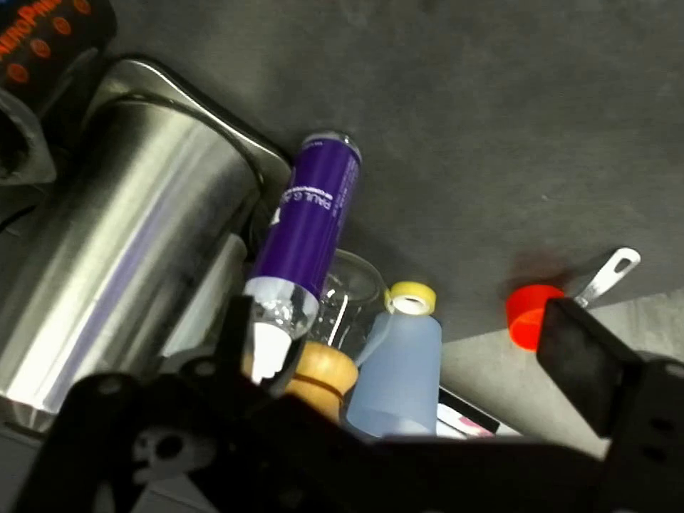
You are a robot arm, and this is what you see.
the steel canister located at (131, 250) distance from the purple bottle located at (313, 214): 0.121 m
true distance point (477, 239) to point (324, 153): 0.155 m
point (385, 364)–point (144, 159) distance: 0.290 m
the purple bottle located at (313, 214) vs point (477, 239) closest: The purple bottle located at (313, 214)
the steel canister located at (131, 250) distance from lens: 0.331 m
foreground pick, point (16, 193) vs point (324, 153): Point (324, 153)
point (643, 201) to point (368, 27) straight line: 0.220 m
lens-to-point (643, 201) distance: 0.370 m
